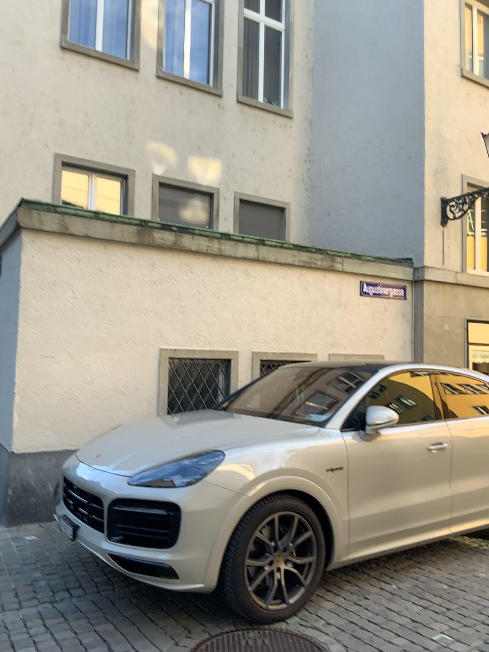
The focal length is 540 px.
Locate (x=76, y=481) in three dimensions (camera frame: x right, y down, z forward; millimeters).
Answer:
(-1109, 1078, 3596)

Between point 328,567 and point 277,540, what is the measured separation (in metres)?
0.49

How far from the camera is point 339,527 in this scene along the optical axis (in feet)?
11.9

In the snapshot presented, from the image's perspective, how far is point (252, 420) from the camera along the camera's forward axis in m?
3.98

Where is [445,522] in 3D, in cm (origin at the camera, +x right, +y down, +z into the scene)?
(156, 157, 418)

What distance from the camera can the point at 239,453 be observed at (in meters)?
3.41

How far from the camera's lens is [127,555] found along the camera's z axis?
312cm

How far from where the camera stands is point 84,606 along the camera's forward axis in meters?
3.54

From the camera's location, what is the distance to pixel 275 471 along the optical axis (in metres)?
3.35

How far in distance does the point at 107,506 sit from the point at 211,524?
665 mm

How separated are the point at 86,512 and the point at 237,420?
1.19 meters

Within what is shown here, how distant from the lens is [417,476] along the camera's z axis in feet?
13.3

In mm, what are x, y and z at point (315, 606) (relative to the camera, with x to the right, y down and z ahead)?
(465, 1848, 3486)

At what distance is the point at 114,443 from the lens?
3891mm

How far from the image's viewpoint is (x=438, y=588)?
147 inches
